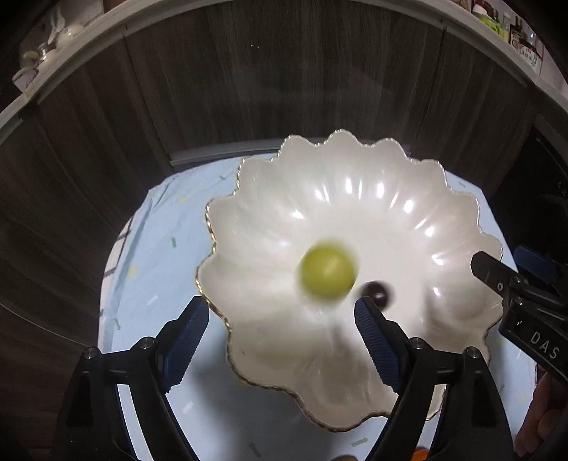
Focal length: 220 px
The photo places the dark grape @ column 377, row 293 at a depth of 7.3 inches.
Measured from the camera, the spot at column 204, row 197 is 10.6 inches away.
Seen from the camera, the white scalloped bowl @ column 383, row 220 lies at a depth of 9.2 inches.
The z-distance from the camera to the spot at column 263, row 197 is 8.3 inches.
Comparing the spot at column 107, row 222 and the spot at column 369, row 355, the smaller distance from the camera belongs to the spot at column 369, row 355.
